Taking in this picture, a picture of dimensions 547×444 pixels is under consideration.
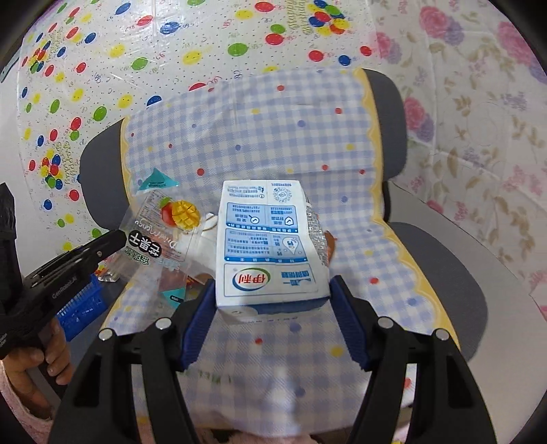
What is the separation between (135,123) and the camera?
1.200ft

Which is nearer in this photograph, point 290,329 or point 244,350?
point 244,350

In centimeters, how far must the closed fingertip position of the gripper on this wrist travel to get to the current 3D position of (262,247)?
2.7

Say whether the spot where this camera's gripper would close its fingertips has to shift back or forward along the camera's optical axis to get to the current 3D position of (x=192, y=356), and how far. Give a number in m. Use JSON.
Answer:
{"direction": "back", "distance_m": 0.060}

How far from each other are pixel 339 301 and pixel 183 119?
425 millimetres

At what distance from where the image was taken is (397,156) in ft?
1.240

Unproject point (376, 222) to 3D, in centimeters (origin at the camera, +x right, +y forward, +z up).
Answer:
(22.9, 42.5, 1.7)

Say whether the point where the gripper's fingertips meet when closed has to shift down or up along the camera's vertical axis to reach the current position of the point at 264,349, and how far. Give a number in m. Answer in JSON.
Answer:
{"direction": "down", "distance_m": 0.107}

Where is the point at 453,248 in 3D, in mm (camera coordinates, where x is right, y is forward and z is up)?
(528, 449, -53)

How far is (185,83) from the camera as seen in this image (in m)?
0.414

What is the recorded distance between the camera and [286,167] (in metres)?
0.401

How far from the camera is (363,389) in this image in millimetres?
164

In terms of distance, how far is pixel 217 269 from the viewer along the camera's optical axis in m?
0.115

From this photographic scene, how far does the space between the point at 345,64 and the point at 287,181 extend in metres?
0.580

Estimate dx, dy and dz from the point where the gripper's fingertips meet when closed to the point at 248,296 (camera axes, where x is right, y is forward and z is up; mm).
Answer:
(-14, -23, 2)

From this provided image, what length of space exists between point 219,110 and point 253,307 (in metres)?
0.385

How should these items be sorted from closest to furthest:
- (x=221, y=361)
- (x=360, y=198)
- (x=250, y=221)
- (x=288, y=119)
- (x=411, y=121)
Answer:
(x=250, y=221)
(x=221, y=361)
(x=288, y=119)
(x=360, y=198)
(x=411, y=121)

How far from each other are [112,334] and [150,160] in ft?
1.403

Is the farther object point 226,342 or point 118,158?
point 118,158

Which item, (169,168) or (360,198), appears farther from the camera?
(360,198)

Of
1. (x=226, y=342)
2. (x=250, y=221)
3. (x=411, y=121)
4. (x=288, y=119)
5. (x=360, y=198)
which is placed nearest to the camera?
(x=250, y=221)

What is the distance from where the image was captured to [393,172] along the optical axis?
1.304 feet

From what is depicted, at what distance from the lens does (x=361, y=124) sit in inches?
14.23

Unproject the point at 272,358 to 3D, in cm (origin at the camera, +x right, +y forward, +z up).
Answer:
(-0.1, 21.4, -15.0)

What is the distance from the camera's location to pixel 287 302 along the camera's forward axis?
10.7 cm

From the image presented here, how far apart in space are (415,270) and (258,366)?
275mm

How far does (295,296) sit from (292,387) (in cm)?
15.4
